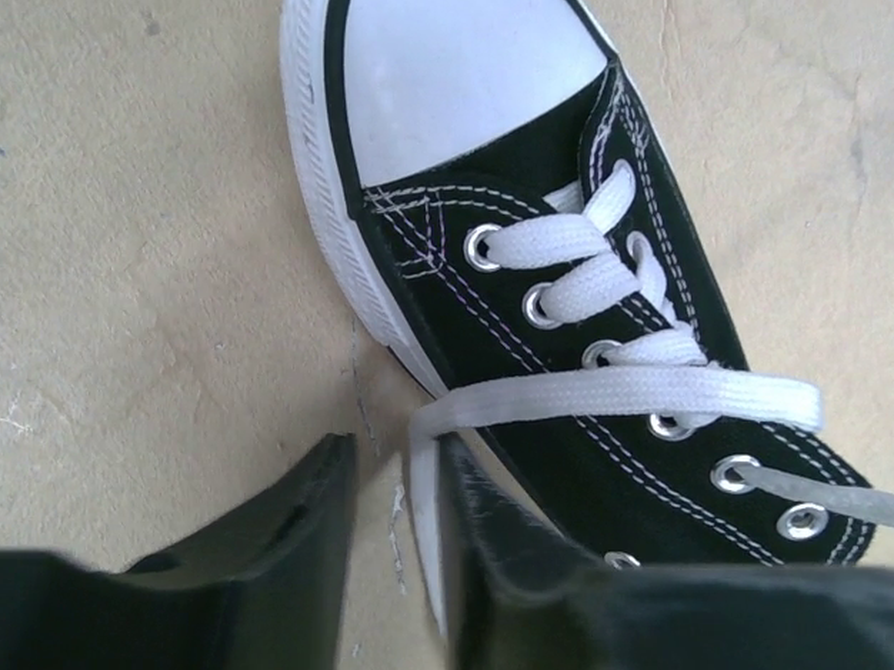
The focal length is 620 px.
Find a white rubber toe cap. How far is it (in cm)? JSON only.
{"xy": [464, 63], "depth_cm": 12.5}
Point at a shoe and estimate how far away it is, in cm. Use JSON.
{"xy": [503, 225], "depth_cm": 12.4}
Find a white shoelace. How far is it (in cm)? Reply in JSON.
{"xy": [650, 377], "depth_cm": 11.7}
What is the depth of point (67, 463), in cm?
13.4
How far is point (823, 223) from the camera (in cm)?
21.8
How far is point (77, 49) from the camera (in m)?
0.129
